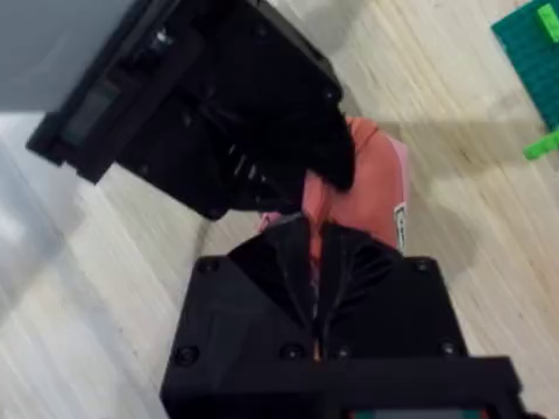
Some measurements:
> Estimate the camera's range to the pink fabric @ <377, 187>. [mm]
The pink fabric @ <377, 187> sits 235 millimeters from the camera.
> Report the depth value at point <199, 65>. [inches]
The camera sees point <199, 65> at a depth of 6.1 inches.
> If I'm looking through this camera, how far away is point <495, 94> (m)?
The camera sees point <495, 94> at a depth of 0.273 meters.
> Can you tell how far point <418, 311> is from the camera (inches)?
Point <418, 311> sits 5.6 inches from the camera.
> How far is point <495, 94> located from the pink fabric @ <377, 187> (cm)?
Going straight from point <495, 94> to the pink fabric @ <377, 187> covers 11.7 centimeters.
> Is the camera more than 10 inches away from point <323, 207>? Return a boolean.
False
